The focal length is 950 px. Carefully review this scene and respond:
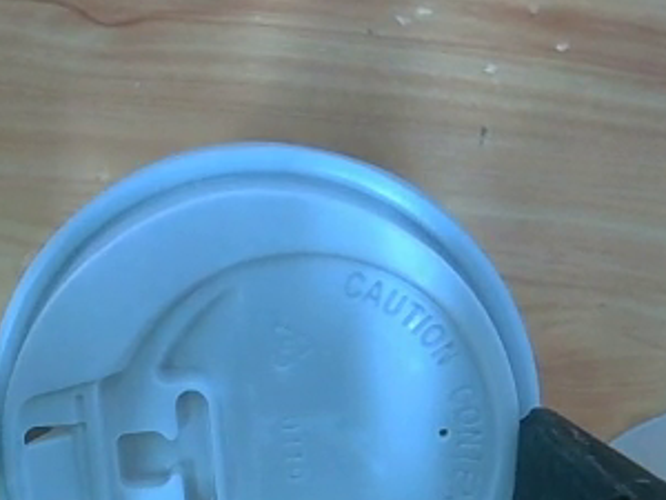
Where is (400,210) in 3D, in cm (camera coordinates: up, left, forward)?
(0.6, -1.0, 14.2)

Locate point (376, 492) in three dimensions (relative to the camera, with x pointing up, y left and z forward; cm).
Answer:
(-3.6, -0.6, 14.1)

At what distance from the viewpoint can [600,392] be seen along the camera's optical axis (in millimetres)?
259

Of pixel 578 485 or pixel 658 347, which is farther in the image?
pixel 658 347

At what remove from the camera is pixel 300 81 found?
242mm

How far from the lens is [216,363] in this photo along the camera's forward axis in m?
0.14

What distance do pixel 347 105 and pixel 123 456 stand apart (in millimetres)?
130

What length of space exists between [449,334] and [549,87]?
127 millimetres

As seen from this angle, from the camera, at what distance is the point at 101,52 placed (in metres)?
0.24

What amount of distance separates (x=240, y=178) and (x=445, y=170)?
11.7cm

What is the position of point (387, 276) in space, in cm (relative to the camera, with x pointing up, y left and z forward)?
(-0.4, -0.8, 14.0)

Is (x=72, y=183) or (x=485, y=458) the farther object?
(x=72, y=183)

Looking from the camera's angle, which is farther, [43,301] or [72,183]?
[72,183]

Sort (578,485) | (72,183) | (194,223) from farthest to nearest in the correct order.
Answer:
1. (72,183)
2. (194,223)
3. (578,485)

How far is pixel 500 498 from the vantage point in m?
0.14

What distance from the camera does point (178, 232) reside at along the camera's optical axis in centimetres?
13.7

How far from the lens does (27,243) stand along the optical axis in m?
0.24

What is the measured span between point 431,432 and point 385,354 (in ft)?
0.04

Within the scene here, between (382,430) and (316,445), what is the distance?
0.01 metres

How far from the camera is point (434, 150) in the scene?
0.812 feet

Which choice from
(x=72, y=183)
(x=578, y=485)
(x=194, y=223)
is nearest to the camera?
(x=578, y=485)

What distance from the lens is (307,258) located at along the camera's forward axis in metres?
0.14
